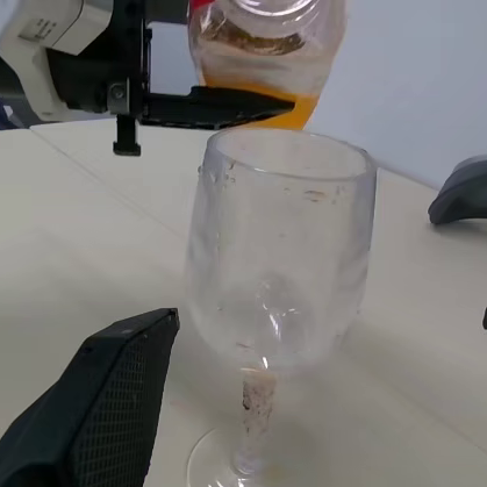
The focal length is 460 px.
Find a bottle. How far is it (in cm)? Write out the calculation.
Pixel: (270, 47)
Opposite edges: (195, 64), (331, 64)
Size in pixels = 331 − 195 = 136 px
Actual size ≈ 6.1 cm
Distance = focal length × actual size / size in pixels = 460 × 6.1 / 136 = 20.6 cm
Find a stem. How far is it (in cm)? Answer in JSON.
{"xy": [259, 384], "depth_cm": 19.6}
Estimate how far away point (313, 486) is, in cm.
24.3
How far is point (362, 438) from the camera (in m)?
0.27
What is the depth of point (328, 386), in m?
0.31
